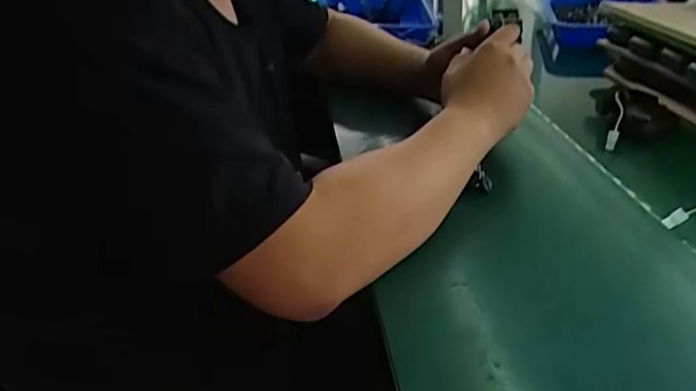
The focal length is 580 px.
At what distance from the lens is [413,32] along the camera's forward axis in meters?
1.082

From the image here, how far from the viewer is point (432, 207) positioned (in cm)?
49.9

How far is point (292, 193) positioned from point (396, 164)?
0.097m

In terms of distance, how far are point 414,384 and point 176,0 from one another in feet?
1.353

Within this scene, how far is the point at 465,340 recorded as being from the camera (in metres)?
0.441

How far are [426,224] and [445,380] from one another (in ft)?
0.448

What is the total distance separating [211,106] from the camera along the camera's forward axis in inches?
18.07

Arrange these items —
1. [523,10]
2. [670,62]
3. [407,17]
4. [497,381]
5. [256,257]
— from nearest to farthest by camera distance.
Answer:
1. [497,381]
2. [256,257]
3. [670,62]
4. [407,17]
5. [523,10]

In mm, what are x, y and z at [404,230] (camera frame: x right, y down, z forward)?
(47, 29, 480)

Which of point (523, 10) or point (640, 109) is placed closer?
point (640, 109)

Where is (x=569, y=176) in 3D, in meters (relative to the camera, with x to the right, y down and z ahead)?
(0.212, -0.019, 0.544)

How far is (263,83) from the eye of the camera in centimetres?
89.0

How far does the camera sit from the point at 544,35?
1.422m

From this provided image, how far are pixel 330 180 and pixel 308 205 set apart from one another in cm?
4.9

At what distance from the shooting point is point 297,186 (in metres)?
0.469

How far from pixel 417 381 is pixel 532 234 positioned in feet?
0.721

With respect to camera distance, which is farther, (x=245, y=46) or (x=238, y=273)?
(x=245, y=46)

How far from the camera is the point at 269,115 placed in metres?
0.997

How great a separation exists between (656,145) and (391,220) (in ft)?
1.513

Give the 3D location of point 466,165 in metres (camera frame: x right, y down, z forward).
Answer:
(0.116, -0.029, 0.558)

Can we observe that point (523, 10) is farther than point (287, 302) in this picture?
Yes

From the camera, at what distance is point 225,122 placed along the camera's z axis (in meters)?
0.463

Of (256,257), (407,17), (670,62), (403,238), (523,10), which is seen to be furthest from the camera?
(523,10)
